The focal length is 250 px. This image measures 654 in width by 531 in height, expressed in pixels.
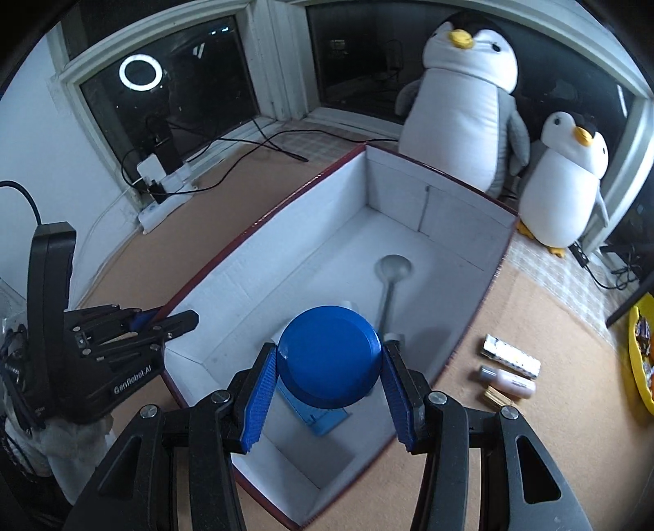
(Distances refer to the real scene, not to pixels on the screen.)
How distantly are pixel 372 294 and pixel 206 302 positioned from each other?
0.555 feet

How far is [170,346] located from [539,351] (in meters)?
0.389

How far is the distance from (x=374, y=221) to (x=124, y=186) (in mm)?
450

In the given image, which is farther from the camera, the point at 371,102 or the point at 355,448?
the point at 371,102

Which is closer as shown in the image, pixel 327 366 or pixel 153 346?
pixel 327 366

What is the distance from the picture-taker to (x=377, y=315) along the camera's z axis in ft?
0.843

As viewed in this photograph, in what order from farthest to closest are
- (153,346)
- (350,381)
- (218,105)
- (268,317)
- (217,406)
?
(218,105) > (268,317) > (153,346) > (350,381) > (217,406)

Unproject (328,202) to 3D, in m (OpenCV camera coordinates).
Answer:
(0.000, -0.090, 0.270)

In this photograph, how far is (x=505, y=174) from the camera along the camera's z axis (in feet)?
0.907

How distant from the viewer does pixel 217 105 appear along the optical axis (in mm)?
428

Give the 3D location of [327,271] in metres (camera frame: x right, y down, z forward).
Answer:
(-0.001, -0.015, 0.291)

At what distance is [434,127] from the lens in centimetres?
26.6

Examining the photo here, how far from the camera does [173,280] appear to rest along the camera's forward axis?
312 millimetres

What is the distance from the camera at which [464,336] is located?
13.7 cm

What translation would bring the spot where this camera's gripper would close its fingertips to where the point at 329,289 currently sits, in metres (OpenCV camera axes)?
(0.000, -0.030, 0.149)

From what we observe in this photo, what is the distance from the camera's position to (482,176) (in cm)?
27.4

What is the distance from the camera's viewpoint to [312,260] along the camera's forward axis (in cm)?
30.0

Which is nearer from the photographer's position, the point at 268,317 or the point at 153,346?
the point at 153,346

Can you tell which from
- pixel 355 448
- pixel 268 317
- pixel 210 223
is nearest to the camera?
pixel 355 448

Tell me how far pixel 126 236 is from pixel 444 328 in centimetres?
55.3

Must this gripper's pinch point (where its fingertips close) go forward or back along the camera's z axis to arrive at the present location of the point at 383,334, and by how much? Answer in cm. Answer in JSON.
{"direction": "forward", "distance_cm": 11.4}

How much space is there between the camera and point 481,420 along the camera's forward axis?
0.210 feet

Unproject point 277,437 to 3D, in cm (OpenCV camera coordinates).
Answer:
(-4.8, 14.5, 20.3)

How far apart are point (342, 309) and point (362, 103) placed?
0.559m

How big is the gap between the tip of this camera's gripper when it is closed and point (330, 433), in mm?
124

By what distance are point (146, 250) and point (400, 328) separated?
0.416 metres

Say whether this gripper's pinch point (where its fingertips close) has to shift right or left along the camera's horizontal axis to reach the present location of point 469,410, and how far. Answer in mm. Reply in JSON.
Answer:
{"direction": "right", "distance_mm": 47}
